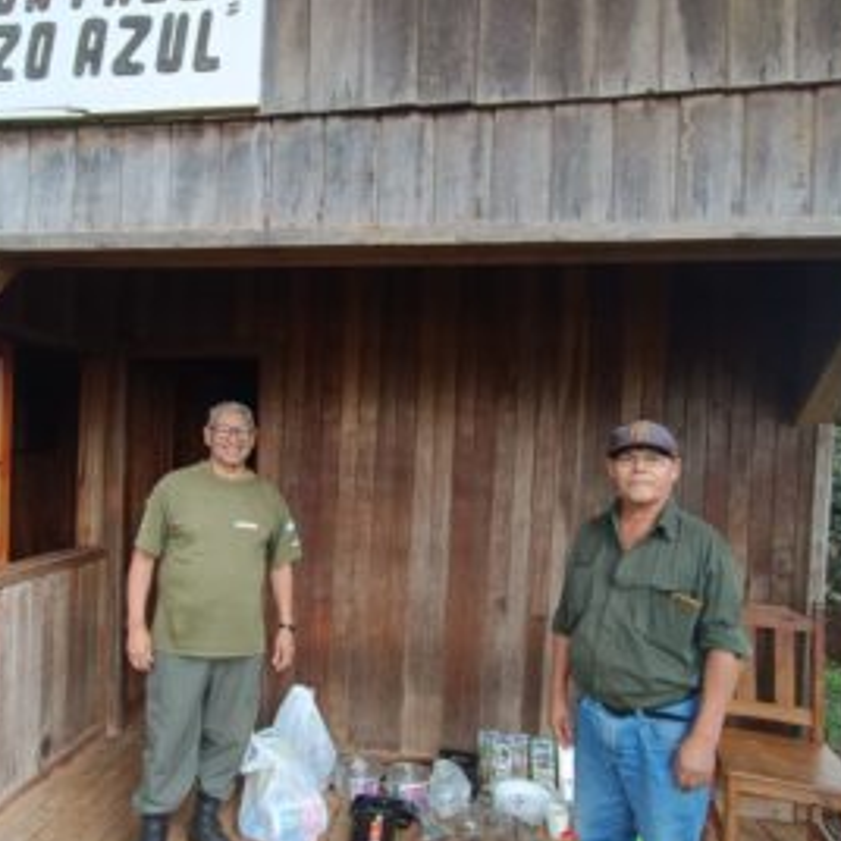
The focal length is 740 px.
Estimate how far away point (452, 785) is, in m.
2.788
